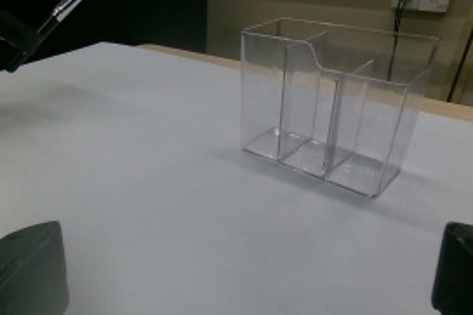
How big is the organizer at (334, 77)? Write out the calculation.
True span ≈ 12.9 cm
Opposite edges: (242, 95), (415, 118)
Apparent span = √((415 - 242)² + (118 - 95)²) = 175 px
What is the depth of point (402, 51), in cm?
26.7
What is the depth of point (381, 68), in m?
0.28
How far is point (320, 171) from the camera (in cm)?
29.4
